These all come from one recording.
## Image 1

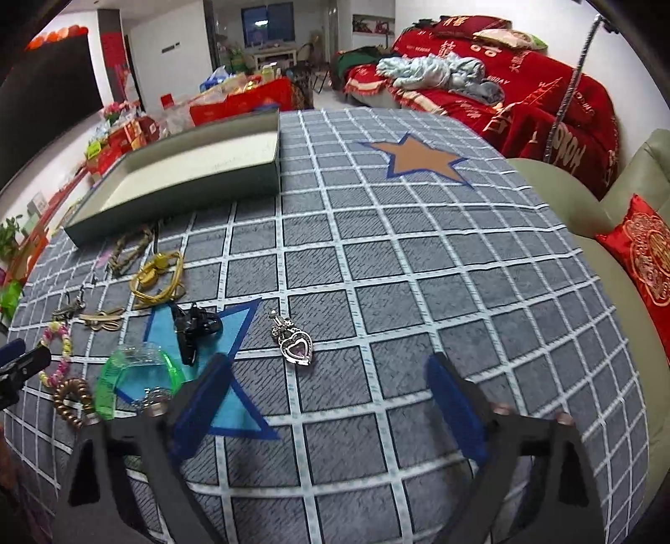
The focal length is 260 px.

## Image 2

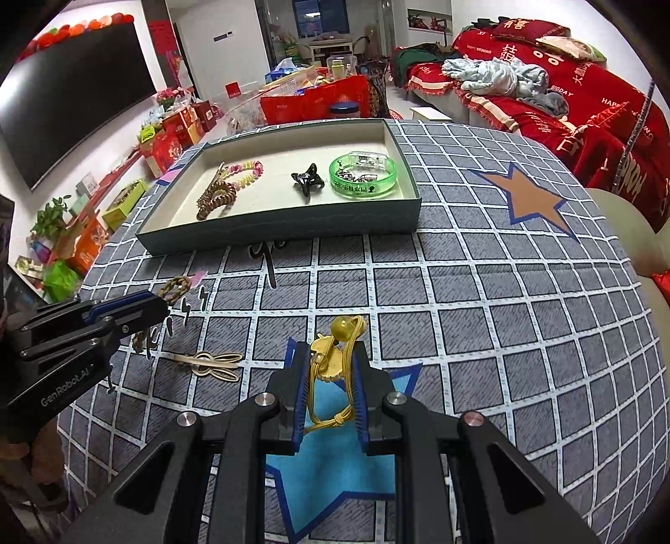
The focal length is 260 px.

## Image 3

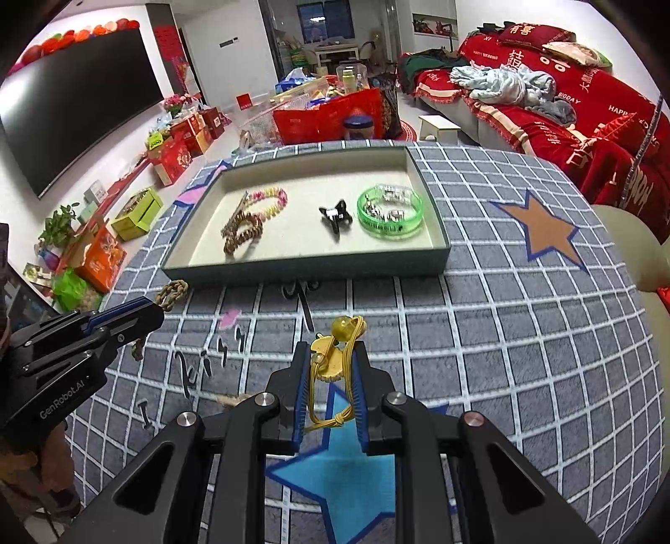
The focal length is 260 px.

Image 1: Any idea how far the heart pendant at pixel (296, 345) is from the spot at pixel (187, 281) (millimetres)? 99mm
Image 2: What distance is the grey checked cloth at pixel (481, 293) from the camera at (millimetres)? 170mm
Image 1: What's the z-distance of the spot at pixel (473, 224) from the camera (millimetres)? 202mm
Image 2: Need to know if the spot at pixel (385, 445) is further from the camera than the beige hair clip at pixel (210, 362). Nope
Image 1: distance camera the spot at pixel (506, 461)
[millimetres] 43mm
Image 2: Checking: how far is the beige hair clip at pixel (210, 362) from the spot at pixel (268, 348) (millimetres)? 45mm
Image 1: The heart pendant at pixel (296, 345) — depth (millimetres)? 139mm
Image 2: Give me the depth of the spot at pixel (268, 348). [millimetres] 169mm
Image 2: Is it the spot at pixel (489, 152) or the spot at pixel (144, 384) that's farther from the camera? The spot at pixel (489, 152)
